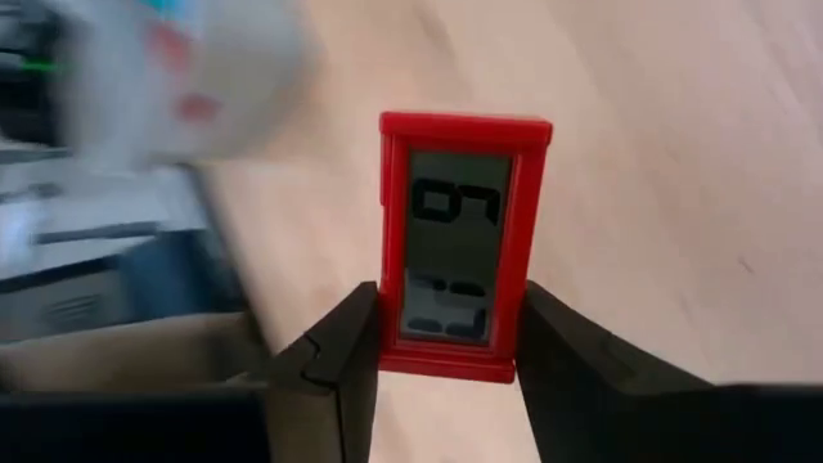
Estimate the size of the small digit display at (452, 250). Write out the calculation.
Real size ≈ 4.0 cm
Endpoints: (445, 338), (461, 155)
Apparent size = sqrt((461 - 445)^2 + (338 - 155)^2) = 184 px
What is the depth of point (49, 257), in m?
1.126
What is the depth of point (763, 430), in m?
0.036
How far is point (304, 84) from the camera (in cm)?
24.5
